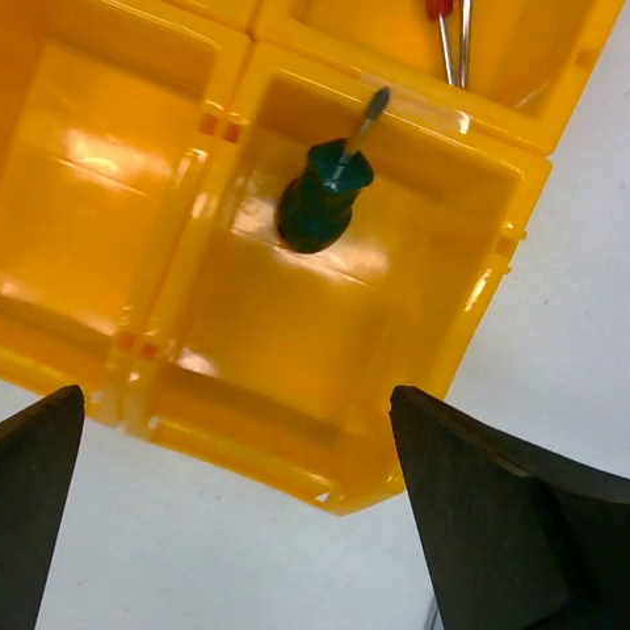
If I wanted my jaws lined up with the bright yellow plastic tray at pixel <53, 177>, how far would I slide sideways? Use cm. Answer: left: 9.4
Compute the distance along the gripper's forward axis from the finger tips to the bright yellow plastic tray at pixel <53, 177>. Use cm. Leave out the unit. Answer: 15.1
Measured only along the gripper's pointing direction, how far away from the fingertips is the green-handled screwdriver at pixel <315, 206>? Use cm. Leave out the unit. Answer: 10.5
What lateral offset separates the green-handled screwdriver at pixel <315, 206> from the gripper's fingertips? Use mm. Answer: right: 35
